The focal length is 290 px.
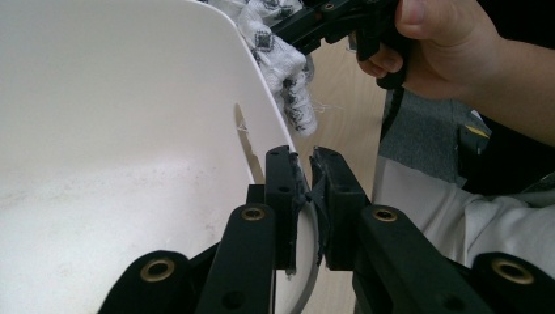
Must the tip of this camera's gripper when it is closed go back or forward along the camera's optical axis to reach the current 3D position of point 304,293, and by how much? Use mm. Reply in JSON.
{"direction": "back", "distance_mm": 27}

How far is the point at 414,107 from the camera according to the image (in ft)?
4.302

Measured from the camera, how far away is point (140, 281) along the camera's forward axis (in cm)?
5.5

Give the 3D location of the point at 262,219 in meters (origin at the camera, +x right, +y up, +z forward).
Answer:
(-0.004, -0.015, 0.070)

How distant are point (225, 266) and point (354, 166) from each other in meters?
0.262

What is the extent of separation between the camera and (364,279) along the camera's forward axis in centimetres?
7.2

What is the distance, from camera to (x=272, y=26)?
163 millimetres

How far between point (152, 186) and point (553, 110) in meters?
0.355

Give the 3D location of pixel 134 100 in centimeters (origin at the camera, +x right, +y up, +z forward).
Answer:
(-11.2, 4.5, 22.1)

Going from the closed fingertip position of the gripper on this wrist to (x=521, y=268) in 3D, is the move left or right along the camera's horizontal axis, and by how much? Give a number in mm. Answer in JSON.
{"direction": "right", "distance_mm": 39}

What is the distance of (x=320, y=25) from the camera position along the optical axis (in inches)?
6.28

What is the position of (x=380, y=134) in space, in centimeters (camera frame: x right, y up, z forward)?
(12.4, 2.8, 34.2)

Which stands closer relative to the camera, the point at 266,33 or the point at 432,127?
the point at 266,33

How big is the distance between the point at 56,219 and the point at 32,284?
4.6cm

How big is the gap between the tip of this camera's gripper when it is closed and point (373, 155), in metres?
0.225

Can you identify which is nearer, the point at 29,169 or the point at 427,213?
the point at 29,169

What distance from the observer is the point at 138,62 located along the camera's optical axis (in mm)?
203

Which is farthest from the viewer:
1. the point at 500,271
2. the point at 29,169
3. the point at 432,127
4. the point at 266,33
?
the point at 432,127

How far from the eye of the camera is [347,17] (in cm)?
15.9

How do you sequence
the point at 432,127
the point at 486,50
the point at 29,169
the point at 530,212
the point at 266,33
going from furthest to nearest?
the point at 432,127, the point at 530,212, the point at 29,169, the point at 486,50, the point at 266,33

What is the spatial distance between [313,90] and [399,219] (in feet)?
1.044

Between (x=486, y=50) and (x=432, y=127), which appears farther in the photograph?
(x=432, y=127)

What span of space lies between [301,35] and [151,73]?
0.119 meters

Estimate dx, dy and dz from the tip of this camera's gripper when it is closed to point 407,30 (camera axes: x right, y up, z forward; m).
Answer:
(0.065, 0.080, 0.048)

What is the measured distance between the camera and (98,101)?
0.703ft

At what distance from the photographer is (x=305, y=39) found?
16.4cm

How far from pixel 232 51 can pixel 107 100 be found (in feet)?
0.375
